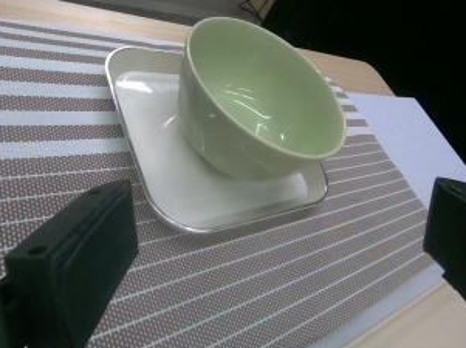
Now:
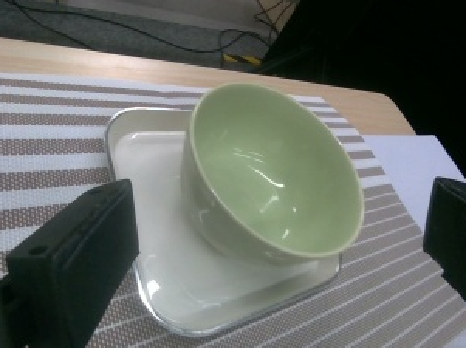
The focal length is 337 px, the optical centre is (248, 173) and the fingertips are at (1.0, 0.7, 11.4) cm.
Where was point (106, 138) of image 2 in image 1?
[105, 73]
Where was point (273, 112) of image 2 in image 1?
[260, 47]
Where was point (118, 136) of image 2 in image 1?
[117, 73]
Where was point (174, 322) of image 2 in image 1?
[180, 222]
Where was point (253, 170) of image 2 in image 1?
[241, 105]
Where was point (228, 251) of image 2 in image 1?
[226, 167]
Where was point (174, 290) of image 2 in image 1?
[178, 202]
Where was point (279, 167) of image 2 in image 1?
[266, 102]
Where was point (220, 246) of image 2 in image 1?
[219, 164]
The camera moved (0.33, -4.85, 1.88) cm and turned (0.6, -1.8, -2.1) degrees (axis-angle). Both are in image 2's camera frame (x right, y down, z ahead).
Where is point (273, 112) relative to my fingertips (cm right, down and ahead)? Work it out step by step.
Match in image 1: (260, 47)
Lens distortion: small
Without the rotation = (260, 47) rotated by (-0.6, 1.8, 2.1) degrees = (275, 51)
Disparity in y = 51 - 112 = -61 px
Pixels from centre = 51 - 173 = -122 px
Depth = (focal length * move down - pixels from centre * move ahead) / disparity = (337 * (-4.85) - (-122) * 1.88) / (-61) = (-1634.45 - (-229.36)) / (-61) = -1405.09 / (-61) = 23.0 cm
Right of the camera = (x - centre x) * depth / focal length = (273 - 248) * 23.0 / 337 = 1.7 cm
Down from the camera = (y - centre y) * depth / focal length = (112 - 173) * 23.0 / 337 = -4.2 cm
From the fingertips = (right, down, depth) - fingertips = (1.7, -4.2, 23.0) - (1.0, 0.7, 11.4) = (0.7, -4.9, 11.6) cm
Is that point where the fingertips would close? no
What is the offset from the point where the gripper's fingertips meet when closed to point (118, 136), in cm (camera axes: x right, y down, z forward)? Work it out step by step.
Match in image 1: (117, 73)
Lens distortion: small
Without the rotation = (117, 73) rotated by (-0.6, 1.8, 2.1) degrees = (133, 73)
Disparity in y = 73 - 136 = -63 px
Pixels from centre = 73 - 173 = -100 px
Depth = (focal length * move down - pixels from centre * move ahead) / disparity = (337 * (-4.85) - (-100) * 1.88) / (-63) = (-1634.45 - (-188)) / (-63) = -1446.45 / (-63) = 23.0 cm
Right of the camera = (x - centre x) * depth / focal length = (118 - 248) * 23.0 / 337 = -8.9 cm
Down from the camera = (y - centre y) * depth / focal length = (136 - 173) * 23.0 / 337 = -2.5 cm
From the fingertips = (right, down, depth) - fingertips = (-8.9, -2.5, 23.0) - (1.0, 0.7, 11.4) = (-9.9, -3.2, 11.6) cm
Is that point where the fingertips would close? no
